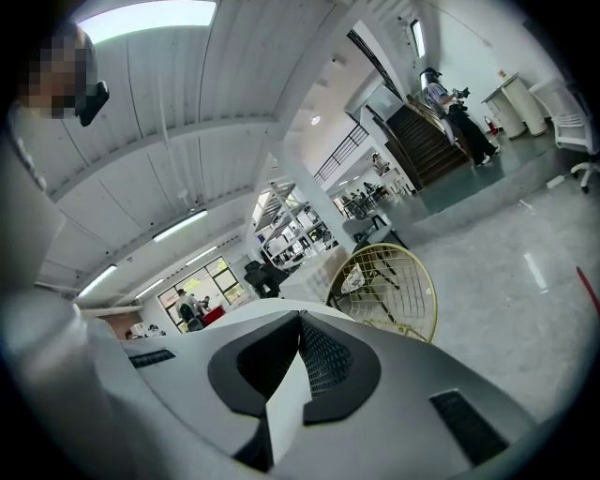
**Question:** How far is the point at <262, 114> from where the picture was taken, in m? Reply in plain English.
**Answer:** The distance from the camera to the point at <262, 114> is 1.508 m.

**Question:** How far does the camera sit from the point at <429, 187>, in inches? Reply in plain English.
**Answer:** From the lens, the point at <429, 187> is about 75.1 in away.

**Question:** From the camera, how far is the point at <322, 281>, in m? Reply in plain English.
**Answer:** Measured from the camera, the point at <322, 281> is 0.998 m away.

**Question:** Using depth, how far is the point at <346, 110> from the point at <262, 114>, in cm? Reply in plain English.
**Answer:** The straight-line distance between the point at <346, 110> and the point at <262, 114> is 646.8 cm.

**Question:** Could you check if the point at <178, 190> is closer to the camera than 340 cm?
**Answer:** yep

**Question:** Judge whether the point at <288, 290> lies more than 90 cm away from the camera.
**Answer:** yep

